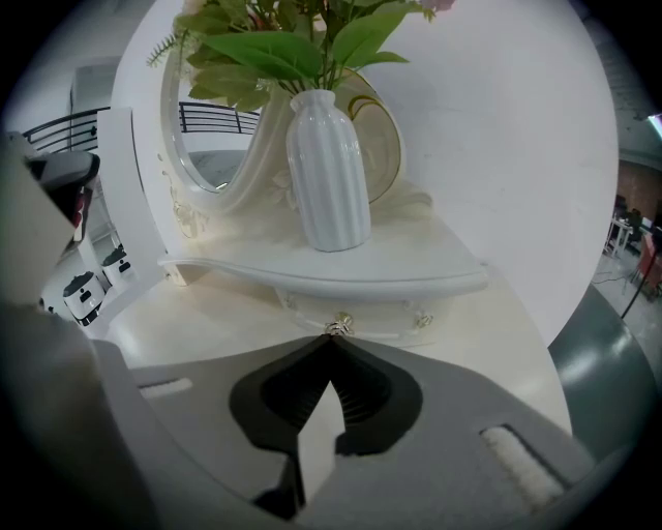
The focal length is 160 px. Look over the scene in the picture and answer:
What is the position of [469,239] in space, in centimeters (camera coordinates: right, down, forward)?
(21.3, -3.2, 19.6)

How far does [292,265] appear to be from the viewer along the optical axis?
0.411 feet

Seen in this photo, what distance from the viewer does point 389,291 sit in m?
0.083

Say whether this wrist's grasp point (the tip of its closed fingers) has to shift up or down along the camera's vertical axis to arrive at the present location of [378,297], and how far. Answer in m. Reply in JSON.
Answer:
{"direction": "up", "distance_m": 0.032}

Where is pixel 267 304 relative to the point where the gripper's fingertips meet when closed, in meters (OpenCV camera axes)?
(-0.091, 0.016, 0.118)

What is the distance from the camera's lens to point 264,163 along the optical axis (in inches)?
7.70

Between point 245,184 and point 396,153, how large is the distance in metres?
0.229

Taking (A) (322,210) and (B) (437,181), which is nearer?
(A) (322,210)

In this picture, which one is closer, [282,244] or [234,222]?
[282,244]

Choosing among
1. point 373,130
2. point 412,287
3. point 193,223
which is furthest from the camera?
point 193,223

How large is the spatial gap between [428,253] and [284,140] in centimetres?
21.9

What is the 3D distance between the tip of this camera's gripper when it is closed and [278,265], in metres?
0.066

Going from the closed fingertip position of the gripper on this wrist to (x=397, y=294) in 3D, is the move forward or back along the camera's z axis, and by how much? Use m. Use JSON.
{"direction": "back", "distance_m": 0.025}

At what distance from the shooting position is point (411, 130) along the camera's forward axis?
15.7cm

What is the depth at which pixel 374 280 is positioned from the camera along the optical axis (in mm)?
89

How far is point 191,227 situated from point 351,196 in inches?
20.52

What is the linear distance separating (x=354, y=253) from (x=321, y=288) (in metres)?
0.041

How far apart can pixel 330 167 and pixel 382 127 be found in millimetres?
110

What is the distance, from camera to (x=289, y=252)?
15.3 centimetres

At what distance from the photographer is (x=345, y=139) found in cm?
9.4

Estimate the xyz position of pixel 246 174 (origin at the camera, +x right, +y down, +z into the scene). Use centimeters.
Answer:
(-13.7, -13.8, 21.5)

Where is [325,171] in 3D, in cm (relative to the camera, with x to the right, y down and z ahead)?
(-0.5, -6.2, 10.0)

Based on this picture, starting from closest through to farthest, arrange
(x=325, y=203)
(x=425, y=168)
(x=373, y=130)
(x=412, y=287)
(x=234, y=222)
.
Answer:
(x=412, y=287), (x=325, y=203), (x=373, y=130), (x=425, y=168), (x=234, y=222)

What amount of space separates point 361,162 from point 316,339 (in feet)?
0.438

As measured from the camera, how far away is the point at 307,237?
0.138 m

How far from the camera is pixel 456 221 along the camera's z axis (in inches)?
7.54

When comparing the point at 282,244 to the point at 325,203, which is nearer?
the point at 325,203
